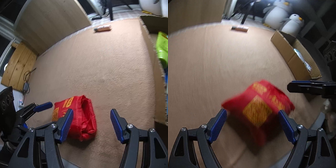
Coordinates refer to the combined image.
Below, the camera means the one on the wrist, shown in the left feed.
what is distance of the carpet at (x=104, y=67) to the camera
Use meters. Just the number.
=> 0.197
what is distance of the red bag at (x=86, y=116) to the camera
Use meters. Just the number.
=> 0.151
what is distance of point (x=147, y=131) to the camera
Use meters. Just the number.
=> 0.051
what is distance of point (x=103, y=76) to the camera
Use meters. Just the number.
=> 0.188
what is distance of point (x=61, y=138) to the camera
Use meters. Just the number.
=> 0.063
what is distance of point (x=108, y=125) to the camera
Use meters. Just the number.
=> 0.141
